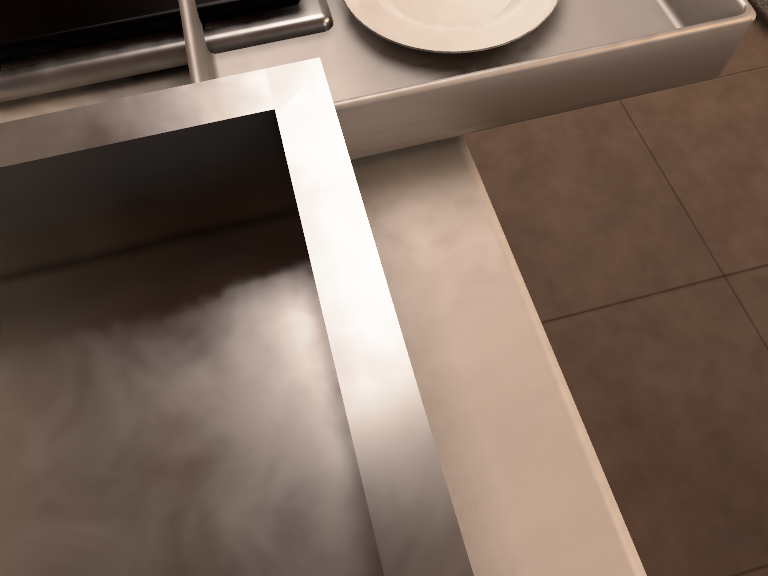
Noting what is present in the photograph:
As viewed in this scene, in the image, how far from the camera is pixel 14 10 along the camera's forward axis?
18.20 inches

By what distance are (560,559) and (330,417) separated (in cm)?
14.0

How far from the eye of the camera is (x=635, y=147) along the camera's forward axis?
1.511 m

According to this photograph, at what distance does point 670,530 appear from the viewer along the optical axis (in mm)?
1104

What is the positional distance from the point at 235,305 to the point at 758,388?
1228mm

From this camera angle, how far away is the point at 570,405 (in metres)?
0.346

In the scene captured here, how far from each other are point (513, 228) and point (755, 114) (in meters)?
0.738

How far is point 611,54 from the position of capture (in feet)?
1.296

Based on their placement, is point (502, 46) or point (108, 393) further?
point (502, 46)

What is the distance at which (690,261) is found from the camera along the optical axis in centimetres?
135.9

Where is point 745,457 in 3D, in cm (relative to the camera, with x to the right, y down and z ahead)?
(70.0, 32.8, 116.0)

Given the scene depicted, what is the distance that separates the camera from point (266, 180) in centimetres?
35.5

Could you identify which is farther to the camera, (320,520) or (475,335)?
(475,335)

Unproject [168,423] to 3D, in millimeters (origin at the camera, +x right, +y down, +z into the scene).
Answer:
(-117, 74, 326)

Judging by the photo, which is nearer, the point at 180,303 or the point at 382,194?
the point at 180,303

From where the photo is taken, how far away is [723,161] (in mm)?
1484

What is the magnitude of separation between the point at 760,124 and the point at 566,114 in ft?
1.605

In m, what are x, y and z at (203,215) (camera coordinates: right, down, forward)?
(-0.111, -0.045, 0.369)

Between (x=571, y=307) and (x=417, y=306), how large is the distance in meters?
1.017

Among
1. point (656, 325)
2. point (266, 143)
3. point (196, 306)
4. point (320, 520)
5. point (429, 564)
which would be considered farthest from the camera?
point (656, 325)

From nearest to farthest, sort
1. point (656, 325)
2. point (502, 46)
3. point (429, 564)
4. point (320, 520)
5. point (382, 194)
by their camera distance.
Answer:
point (429, 564) < point (320, 520) < point (382, 194) < point (502, 46) < point (656, 325)

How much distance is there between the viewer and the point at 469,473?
0.329m

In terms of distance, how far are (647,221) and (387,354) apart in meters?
1.332
